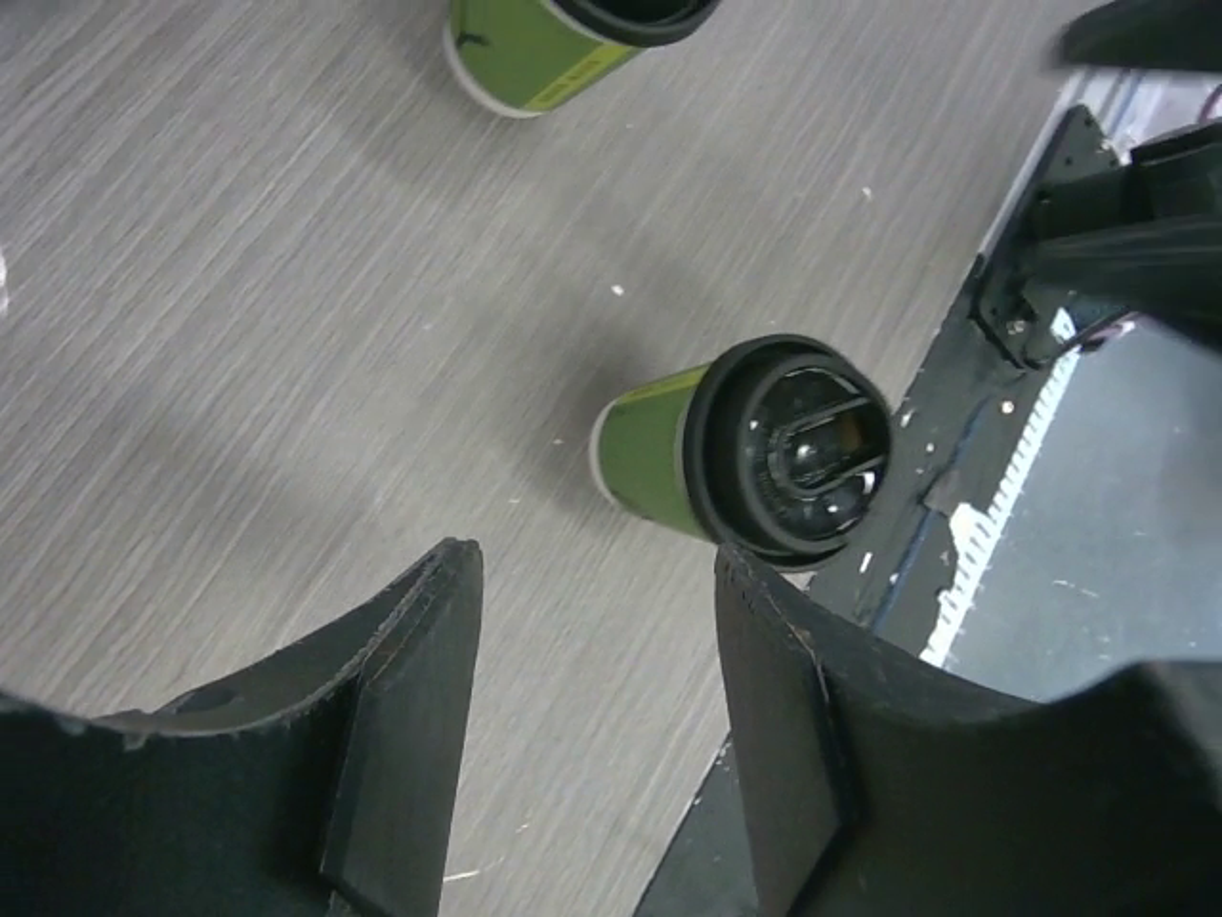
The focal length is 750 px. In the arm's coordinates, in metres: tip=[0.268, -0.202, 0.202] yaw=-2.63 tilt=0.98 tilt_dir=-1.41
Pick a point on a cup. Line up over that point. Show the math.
Cup: at (757, 449)
Spot straight below the gripper: (395, 512)
Error right in the image ≈ 0.095 m
Error up in the image ≈ 0.024 m
Image right, in the arm's axes = (cos(yaw), sin(yaw)) = (cos(-2.63), sin(-2.63)) = (-0.872, -0.490)
Image up, in the arm's axes = (-sin(yaw), cos(yaw)) = (0.490, -0.872)
Move = error right · image right + error up · image up = 0.095 · (-0.872, -0.490) + 0.024 · (0.490, -0.872) = (-0.071, -0.067) m
New position = tip + move = (0.268, -0.202) + (-0.071, -0.067) = (0.197, -0.269) m
Length of the move = √((-0.071)² + (-0.067)²) = 0.098 m
Lined up to begin with (within 0.02 m)? 0.098 ≥ 0.02, so no
